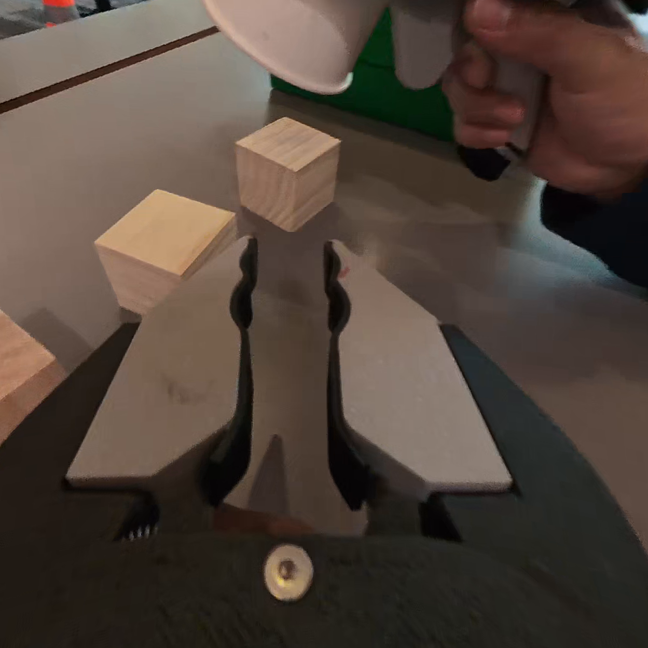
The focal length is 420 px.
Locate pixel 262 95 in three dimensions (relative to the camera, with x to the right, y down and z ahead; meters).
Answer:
(-0.065, -0.239, 0.406)

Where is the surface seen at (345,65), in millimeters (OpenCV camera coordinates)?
(10, -129, 194)

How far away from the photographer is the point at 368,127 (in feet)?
1.264

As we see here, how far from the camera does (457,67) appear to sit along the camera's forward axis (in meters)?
0.209

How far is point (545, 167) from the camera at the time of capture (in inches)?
9.23

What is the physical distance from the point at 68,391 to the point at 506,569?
7.4 cm

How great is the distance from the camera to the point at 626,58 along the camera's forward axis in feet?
0.577

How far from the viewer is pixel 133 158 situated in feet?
1.048

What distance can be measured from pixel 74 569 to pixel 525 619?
0.170 feet

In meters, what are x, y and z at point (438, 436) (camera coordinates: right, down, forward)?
(0.019, 0.018, 0.074)

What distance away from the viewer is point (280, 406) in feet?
0.681

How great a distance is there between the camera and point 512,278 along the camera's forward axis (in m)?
0.277

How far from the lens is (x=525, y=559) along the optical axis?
61 millimetres

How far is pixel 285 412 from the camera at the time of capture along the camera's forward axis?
206 millimetres
